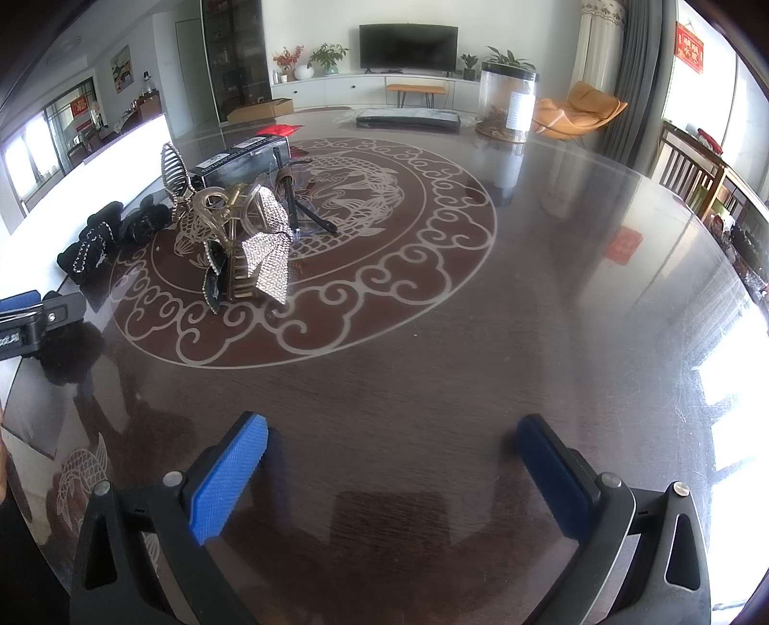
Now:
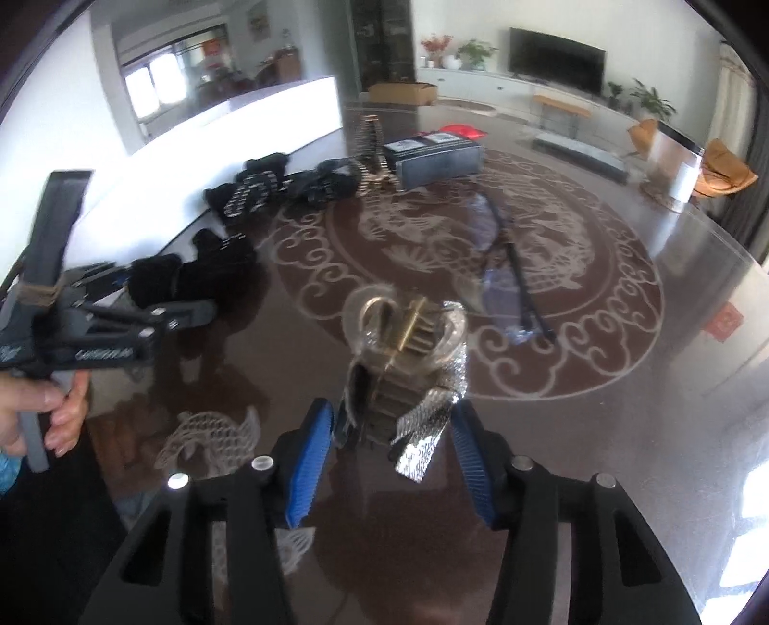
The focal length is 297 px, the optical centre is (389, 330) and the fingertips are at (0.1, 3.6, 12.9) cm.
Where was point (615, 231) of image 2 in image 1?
[435, 171]
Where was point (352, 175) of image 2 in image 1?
[167, 203]
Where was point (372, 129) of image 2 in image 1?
[176, 154]
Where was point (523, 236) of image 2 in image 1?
[320, 205]
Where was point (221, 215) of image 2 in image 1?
[72, 274]
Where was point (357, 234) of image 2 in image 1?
[173, 254]
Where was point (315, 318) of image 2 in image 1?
[136, 340]
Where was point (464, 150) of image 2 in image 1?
[268, 147]
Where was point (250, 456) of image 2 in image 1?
[108, 476]
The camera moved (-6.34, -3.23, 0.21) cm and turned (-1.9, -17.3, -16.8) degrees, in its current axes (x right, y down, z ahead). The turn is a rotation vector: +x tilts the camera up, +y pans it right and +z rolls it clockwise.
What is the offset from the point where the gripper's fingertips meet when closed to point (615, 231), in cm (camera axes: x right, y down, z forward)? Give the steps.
Match in image 1: (435, 171)
Lens distortion: too large to triangulate
Estimated depth ≈ 21.4 cm
Right of the camera ≈ 22.1 cm
Down from the camera ≈ -9.7 cm
Offset = (right, down, depth) - fingertips = (22.1, -9.7, 21.4) - (0.1, 3.6, 12.9) = (22.0, -13.3, 8.5) cm
Between the fingers? no
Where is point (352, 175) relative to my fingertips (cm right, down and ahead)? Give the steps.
Match in image 1: (167, 203)
Lens distortion: too large to triangulate
Estimated depth ≈ 24.2 cm
Right of the camera ≈ -3.4 cm
Down from the camera ≈ -14.1 cm
Offset = (right, down, depth) - fingertips = (-3.4, -14.1, 24.2) - (0.1, 3.6, 12.9) = (-3.5, -17.7, 11.3) cm
Between the fingers? no
